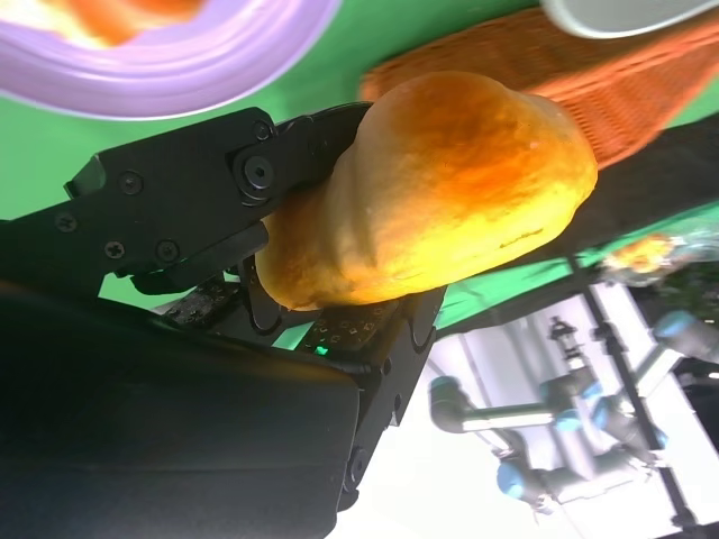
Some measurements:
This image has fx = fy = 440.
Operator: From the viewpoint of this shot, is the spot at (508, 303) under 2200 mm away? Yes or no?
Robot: Yes
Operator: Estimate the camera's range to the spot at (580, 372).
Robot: 1348 mm
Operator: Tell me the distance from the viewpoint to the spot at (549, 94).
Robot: 263 mm
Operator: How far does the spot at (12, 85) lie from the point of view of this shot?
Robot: 213 mm
